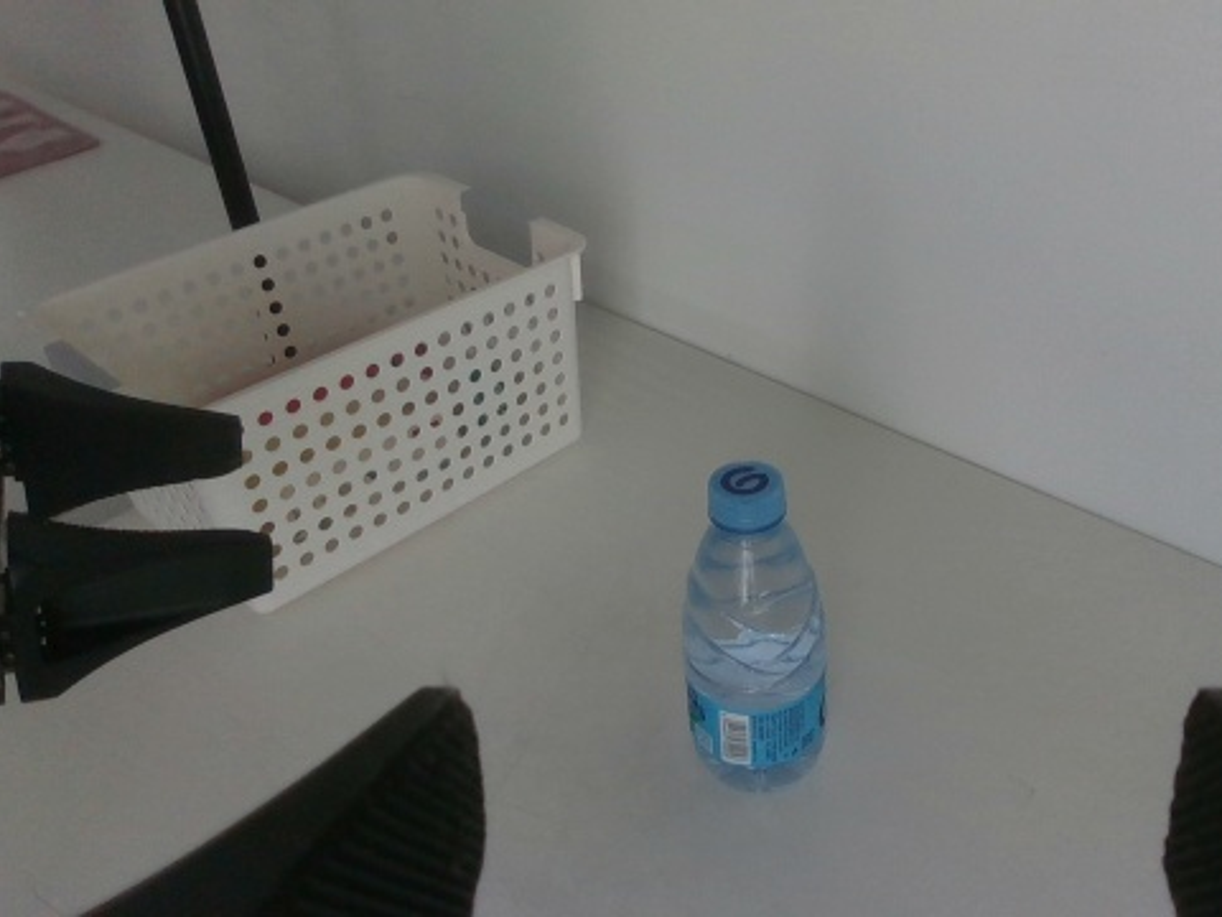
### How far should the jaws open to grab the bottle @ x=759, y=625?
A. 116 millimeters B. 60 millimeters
B. 60 millimeters

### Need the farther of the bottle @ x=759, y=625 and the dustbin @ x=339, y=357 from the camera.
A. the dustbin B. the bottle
A. the dustbin

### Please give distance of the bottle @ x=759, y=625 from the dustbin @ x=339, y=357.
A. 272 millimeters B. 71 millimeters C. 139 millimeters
A. 272 millimeters

